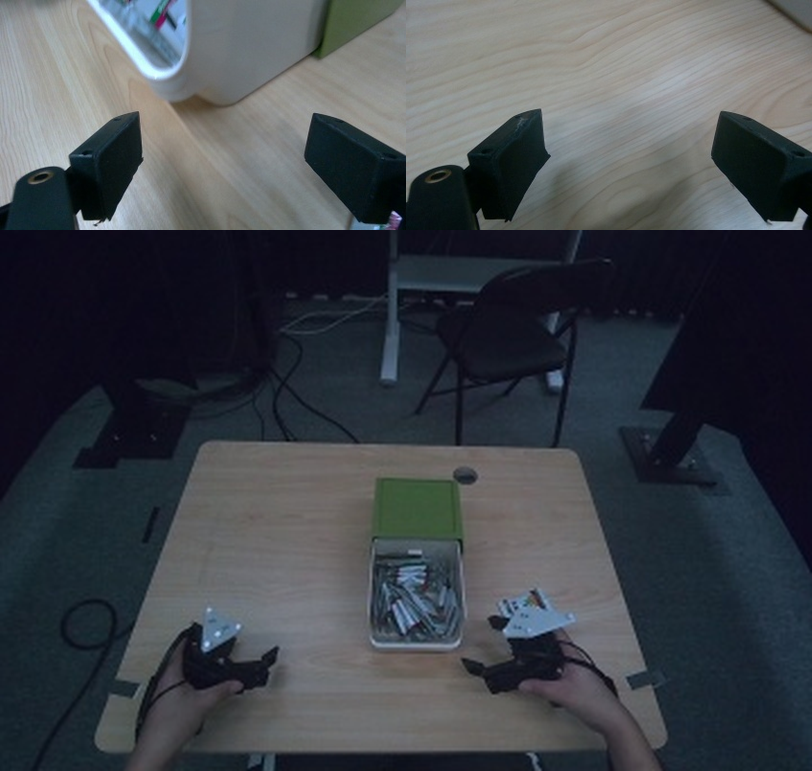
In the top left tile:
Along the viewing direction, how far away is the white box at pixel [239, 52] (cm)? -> About 11.3 cm.
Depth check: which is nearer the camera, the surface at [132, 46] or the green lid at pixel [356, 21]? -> The surface at [132, 46].
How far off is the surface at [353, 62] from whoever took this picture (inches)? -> About 6.8 in.
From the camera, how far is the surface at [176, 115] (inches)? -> About 5.9 in.
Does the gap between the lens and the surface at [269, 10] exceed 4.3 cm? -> Yes.
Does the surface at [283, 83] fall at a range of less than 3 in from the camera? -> No.
